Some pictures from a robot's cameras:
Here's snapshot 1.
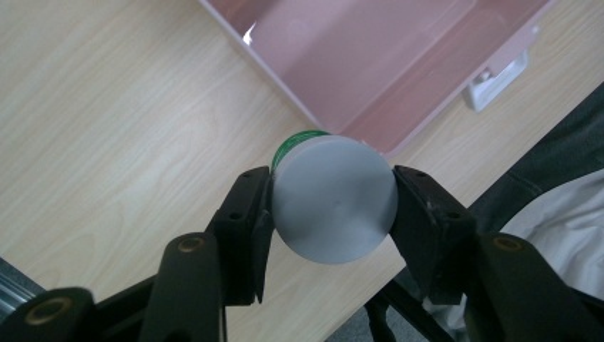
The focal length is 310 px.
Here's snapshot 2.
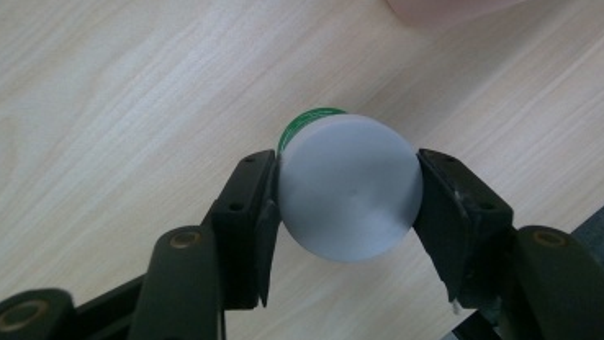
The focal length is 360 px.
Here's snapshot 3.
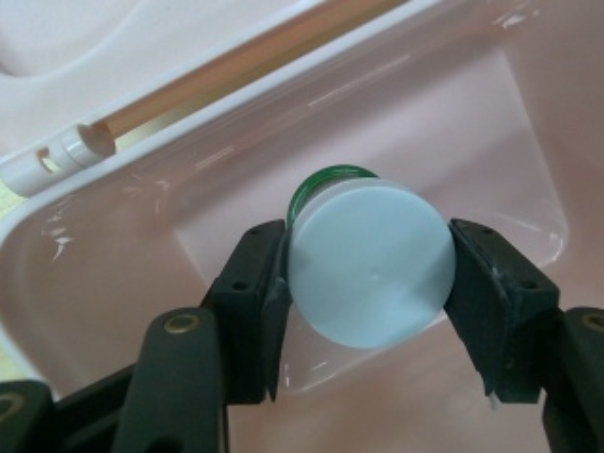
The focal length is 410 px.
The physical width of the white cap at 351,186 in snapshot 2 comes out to 4 centimeters.
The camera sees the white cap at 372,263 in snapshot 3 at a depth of 9 centimeters.
